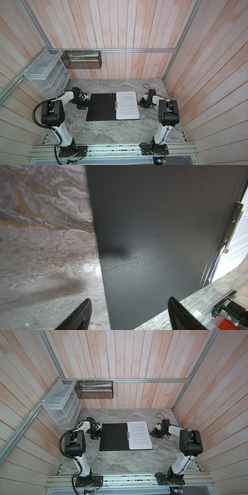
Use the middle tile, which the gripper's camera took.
* **the clip at (231, 226) along-axis offset from the gripper tips:** 13.1 cm.
* **vertical aim offset for the clip at (231, 226), gripper frame:** Up by 4.2 cm.
* **the folder at (157, 236) alignment move from the tool axis:** Right by 3.8 cm and up by 4.8 cm.
* **lateral move to align with the clip at (231, 226):** Right by 21.8 cm.
* **fingertip plane to the folder at (157, 236):** 5.4 cm.
